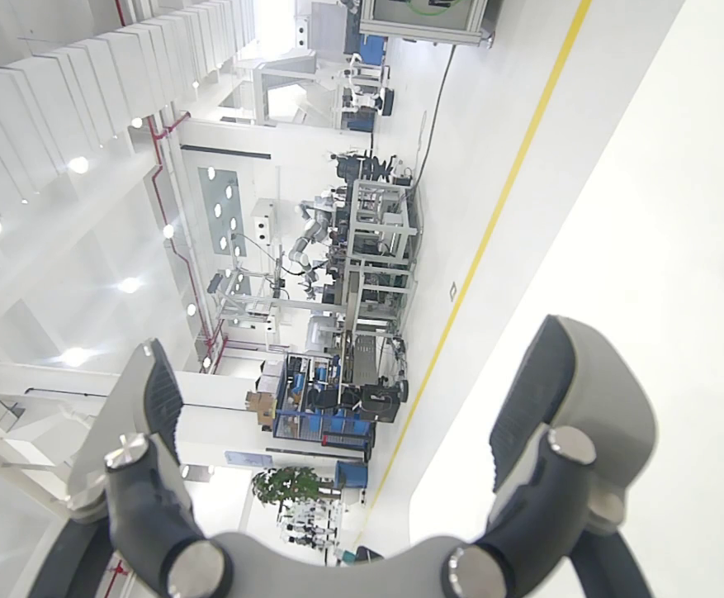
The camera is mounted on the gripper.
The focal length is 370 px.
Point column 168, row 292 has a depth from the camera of 6.0 m.
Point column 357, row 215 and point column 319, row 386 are 2.4 m apart.
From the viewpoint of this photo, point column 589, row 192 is 0.4 m away.
